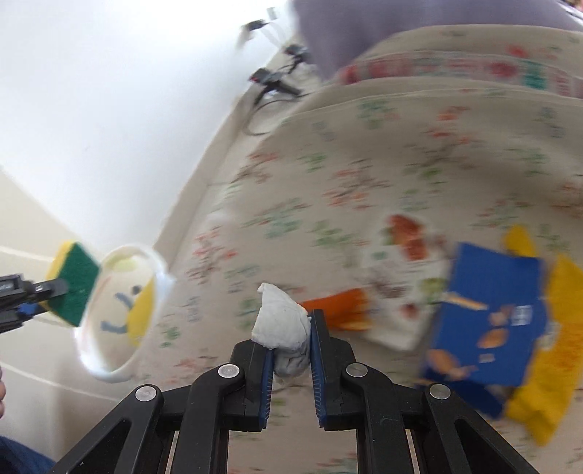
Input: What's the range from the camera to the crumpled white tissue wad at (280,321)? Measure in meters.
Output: 0.097 meters
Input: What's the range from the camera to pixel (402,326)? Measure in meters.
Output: 0.140 meters
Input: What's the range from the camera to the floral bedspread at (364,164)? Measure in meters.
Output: 0.211 meters
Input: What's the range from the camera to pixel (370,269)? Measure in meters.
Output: 0.166 meters
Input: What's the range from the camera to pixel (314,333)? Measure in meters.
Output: 0.094 meters
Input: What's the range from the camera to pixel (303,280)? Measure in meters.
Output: 0.182 meters
